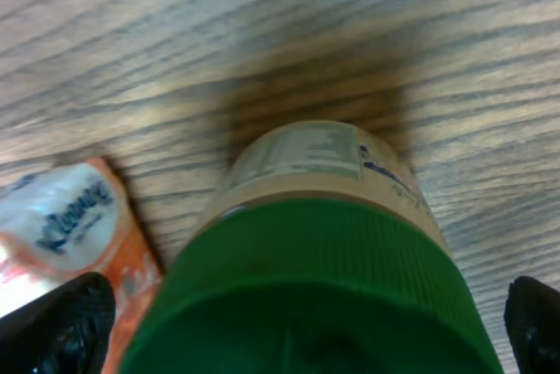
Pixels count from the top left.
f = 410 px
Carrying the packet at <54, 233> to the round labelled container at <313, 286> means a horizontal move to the right in the frame.
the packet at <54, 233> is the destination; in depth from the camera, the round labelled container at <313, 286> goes farther
